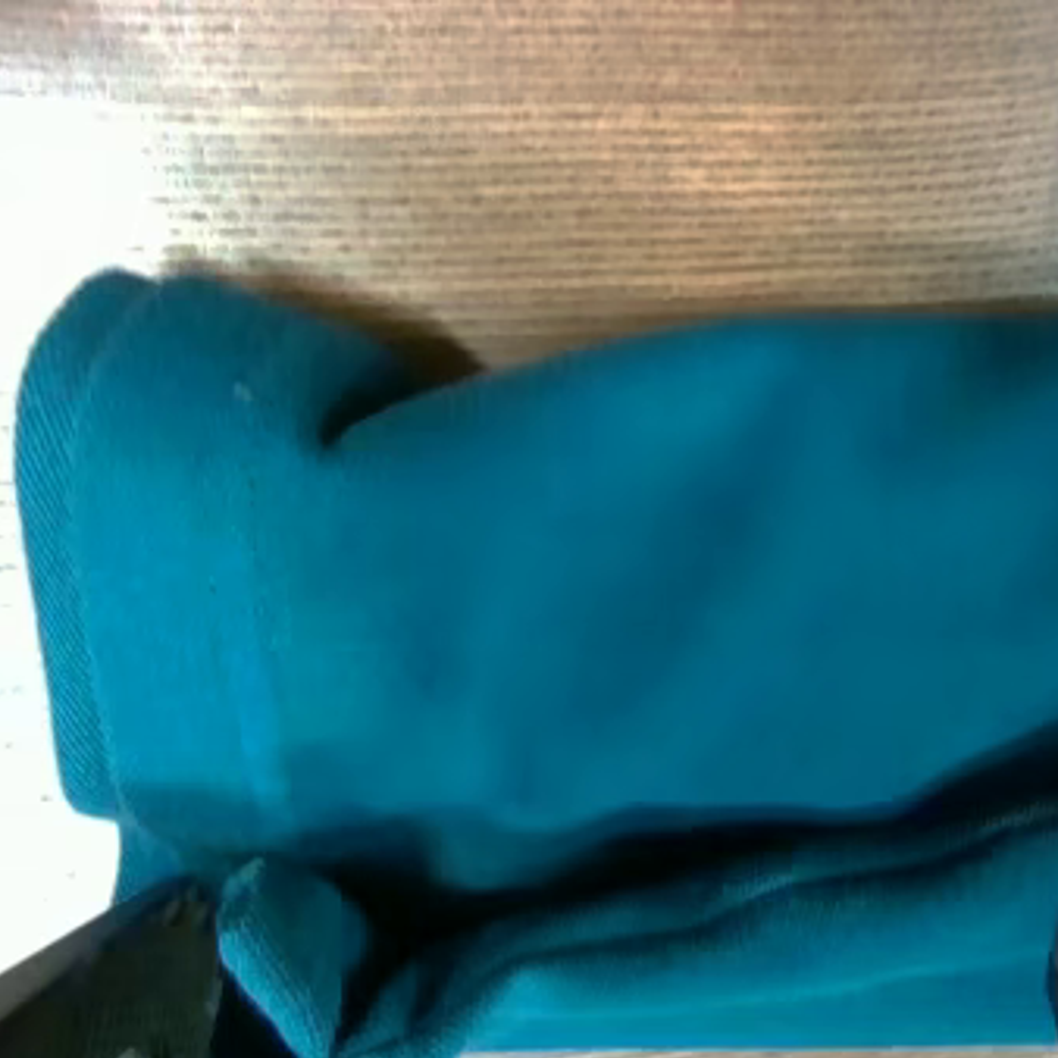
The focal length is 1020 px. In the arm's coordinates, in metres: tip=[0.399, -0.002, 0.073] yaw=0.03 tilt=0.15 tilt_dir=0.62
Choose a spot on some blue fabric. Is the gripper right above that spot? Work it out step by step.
Blue fabric: at (636, 671)
Where the gripper would land: (589, 652)
Offset right in the picture ≈ 0.008 m
Offset up in the picture ≈ -0.003 m
Picture right, in the arm's axes = (cos(yaw), sin(yaw)) = (cos(0.03), sin(0.03)) = (1.000, 0.030)
Picture up, in the arm's axes = (-sin(yaw), cos(yaw)) = (-0.030, 1.000)
Move = offset right × picture right + offset up × picture up = 0.008 × (1.000, 0.030) + (-0.003) × (-0.030, 1.000) = (0.008, -0.003) m
New position = tip + move = (0.399, -0.002) + (0.008, -0.003) = (0.407, -0.005) m
Length of the move = √(0.008² + (-0.003)²) = 0.009 m
Lined up (within 0.02 m)? 0.009 < 0.02, so yes
